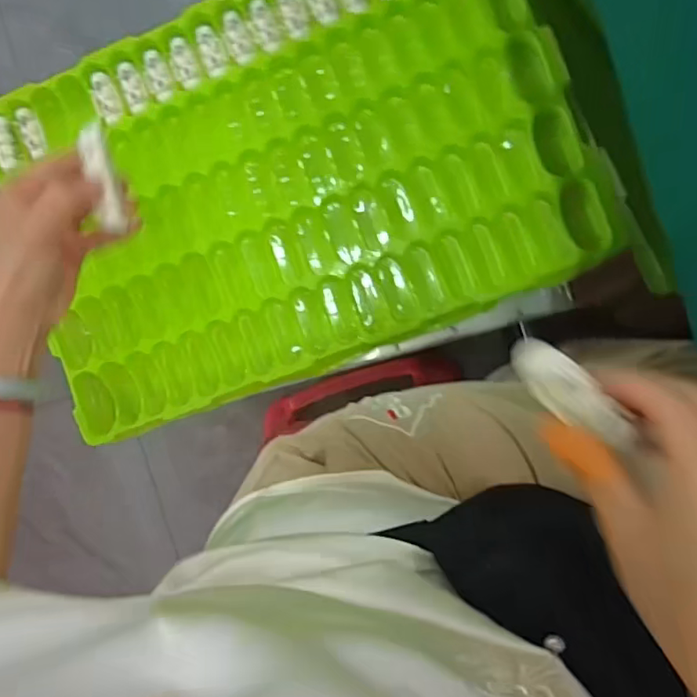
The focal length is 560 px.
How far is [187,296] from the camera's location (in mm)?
591

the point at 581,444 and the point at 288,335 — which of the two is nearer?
the point at 581,444

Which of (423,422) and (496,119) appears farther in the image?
(496,119)

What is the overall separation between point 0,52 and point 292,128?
3.316ft

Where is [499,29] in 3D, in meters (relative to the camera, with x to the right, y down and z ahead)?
(0.142, -0.310, 0.572)

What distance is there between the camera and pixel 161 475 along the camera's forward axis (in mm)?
1144

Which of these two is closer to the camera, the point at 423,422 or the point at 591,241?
the point at 423,422

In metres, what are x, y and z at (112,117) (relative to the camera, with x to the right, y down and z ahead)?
(-0.259, -0.250, 0.590)

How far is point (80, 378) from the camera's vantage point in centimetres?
58.8

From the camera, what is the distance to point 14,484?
0.338m

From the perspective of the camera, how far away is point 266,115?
57.1 cm

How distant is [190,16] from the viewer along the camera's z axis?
580 millimetres

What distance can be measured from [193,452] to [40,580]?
0.442 meters

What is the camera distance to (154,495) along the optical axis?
114.4 centimetres

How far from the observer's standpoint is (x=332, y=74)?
0.583m

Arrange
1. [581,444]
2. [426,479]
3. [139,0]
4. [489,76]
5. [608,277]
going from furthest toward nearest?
[139,0] > [608,277] > [489,76] > [426,479] > [581,444]

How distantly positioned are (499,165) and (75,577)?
1163 mm

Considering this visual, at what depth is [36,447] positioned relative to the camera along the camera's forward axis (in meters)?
1.091

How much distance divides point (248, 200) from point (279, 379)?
0.625 feet

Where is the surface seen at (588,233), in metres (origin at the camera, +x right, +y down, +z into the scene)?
(0.229, -0.111, 0.573)

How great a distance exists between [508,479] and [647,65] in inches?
10.39

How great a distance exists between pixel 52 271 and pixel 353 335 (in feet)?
1.004

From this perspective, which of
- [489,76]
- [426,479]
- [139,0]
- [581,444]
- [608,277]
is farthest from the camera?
[139,0]
